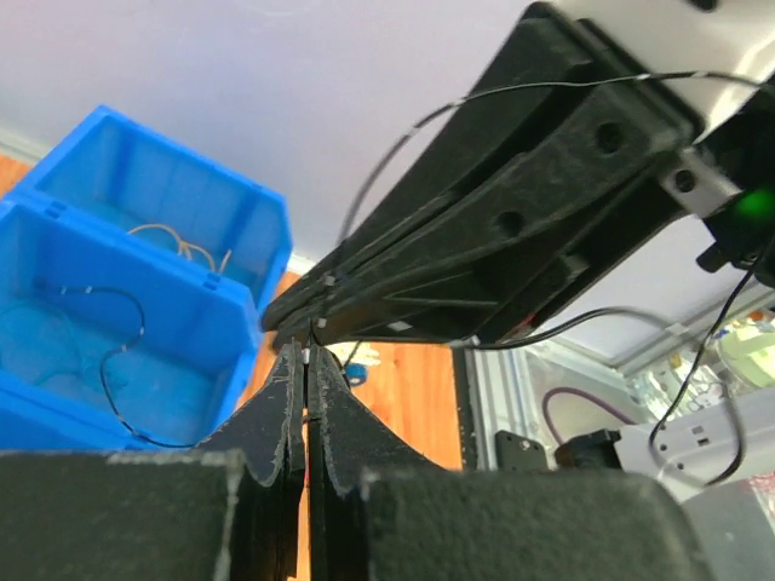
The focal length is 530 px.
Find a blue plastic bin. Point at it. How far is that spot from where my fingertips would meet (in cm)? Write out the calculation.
Where the fingertips would meet: pixel (305, 356), depth ≈ 14.9 cm
Blue plastic bin: pixel (118, 172), depth ≈ 55.1 cm
Ahead = object depth - fingertip depth = 55.1 - 14.9 = 40.2 cm
Right of the fingertips ≈ -20.2 cm
Down from the fingertips ≈ -14.7 cm
Straight-line distance = sqrt(ahead^2 + right^2 + down^2) = sqrt(40.2^2 + (-20.2)^2 + (-14.7)^2) = 47.3 cm
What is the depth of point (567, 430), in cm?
69.2
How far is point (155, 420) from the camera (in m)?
0.46
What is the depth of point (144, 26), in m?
0.53
